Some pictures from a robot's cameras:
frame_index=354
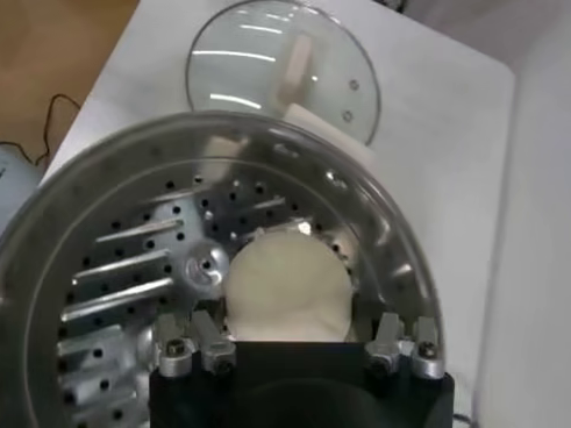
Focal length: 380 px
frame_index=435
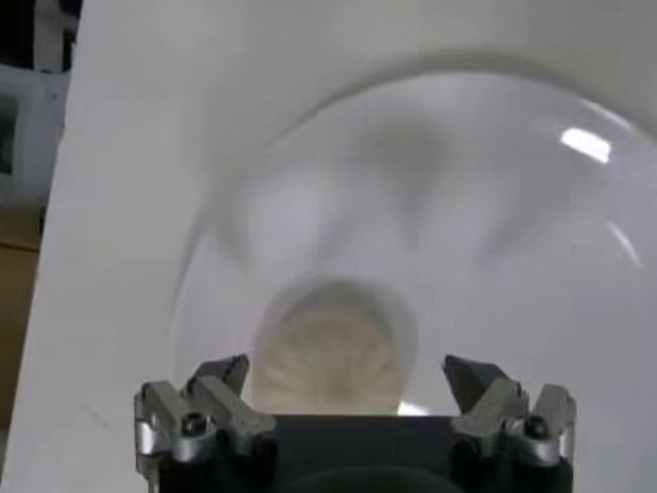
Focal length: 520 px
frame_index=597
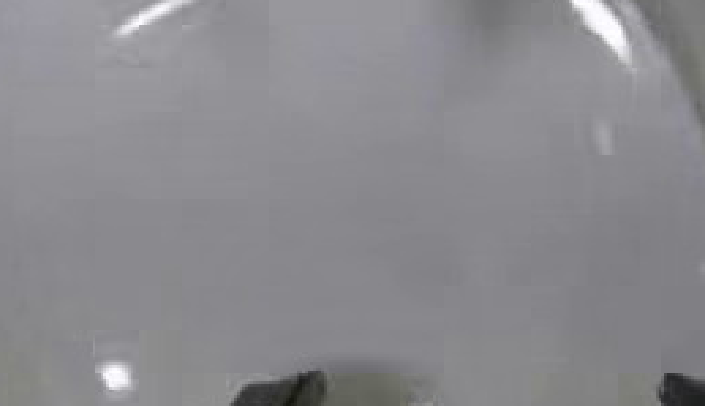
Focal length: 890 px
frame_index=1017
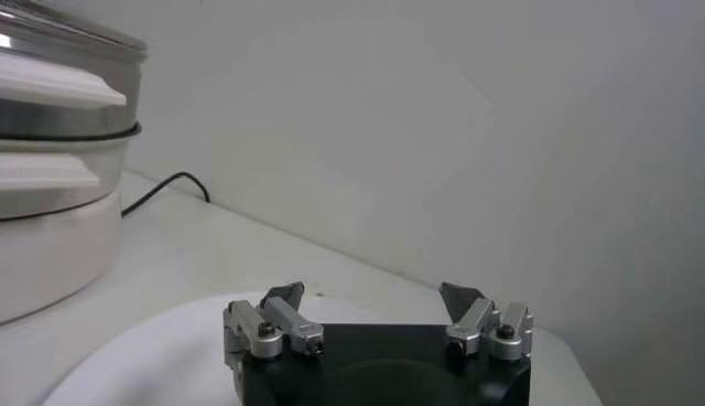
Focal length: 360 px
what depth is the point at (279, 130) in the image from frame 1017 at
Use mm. 589
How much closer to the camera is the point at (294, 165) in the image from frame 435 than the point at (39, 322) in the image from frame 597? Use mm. 71
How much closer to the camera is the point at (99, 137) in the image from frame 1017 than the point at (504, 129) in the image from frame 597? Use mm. 81
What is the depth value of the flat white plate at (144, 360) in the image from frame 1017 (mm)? 255
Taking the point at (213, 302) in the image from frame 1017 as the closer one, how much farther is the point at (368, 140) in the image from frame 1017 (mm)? 219
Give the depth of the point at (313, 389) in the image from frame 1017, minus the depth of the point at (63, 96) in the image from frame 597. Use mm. -216
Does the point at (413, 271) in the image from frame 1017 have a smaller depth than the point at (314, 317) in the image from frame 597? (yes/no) no
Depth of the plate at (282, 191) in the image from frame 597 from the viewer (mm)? 357
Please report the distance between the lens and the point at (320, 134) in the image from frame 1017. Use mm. 570
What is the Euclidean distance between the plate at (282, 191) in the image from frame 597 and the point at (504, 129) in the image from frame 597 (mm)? 94
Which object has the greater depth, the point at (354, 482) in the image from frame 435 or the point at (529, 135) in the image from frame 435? point at (529, 135) in the image from frame 435
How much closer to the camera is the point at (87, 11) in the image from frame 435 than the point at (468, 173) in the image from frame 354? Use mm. 291
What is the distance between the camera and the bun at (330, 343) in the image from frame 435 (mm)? 291
